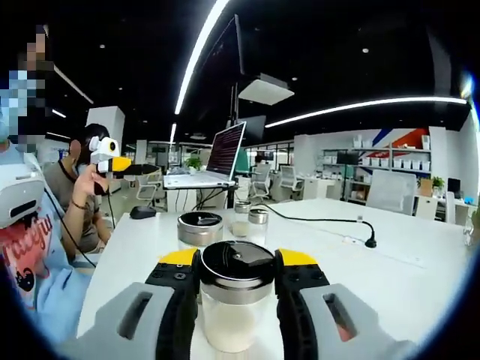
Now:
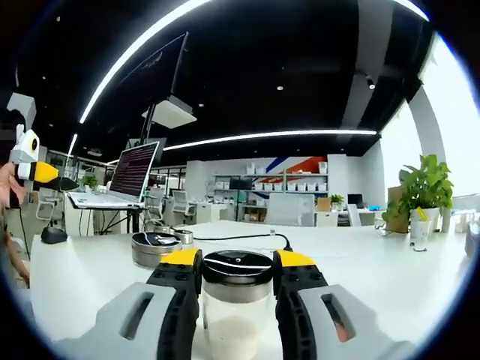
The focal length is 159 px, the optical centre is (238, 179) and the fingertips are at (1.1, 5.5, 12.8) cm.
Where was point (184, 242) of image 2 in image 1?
[257, 222]
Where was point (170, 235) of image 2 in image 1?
[217, 216]
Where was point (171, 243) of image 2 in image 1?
[209, 223]
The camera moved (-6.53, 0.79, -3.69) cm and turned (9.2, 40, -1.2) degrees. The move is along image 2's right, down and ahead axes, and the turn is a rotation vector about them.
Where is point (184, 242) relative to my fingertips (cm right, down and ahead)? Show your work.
Same point in image 1: (257, 222)
Lens distortion: too large to triangulate
Depth ≈ 30.1 cm
Right of the camera ≈ -11.3 cm
Down from the camera ≈ 13.3 cm
From the fingertips = (right, down, depth) - fingertips = (-11.3, 13.3, 30.1) - (1.1, 5.5, 12.8) = (-12.4, 7.8, 17.3) cm
Between the fingers? no
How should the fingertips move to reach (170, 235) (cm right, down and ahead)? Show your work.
Same point in image 1: (217, 216)
Lens distortion: large, but it has little effect on this depth
Corrected for the turn = (217, 216) rotated by (-9.2, -40, 1.2) degrees = (54, 269)
Shift in x = 54 - 170 = -116 px
Pixels from centre = 54 - 238 = -184 px
Depth = (focal length × move right - pixels from centre × move ahead) / shift = (159 × (-6.53) - (-184) × (-3.69)) / (-116) = (-1038.27 - 678.96) / (-116) = -1717.23 / (-116) = 14.8 cm
Right of the camera ≈ -7.1 cm
Down from the camera ≈ 6.0 cm
From the fingertips = (right, down, depth) - fingertips = (-7.1, 6.0, 14.8) - (1.1, 5.5, 12.8) = (-8.2, 0.5, 2.0) cm
Between the fingers? no
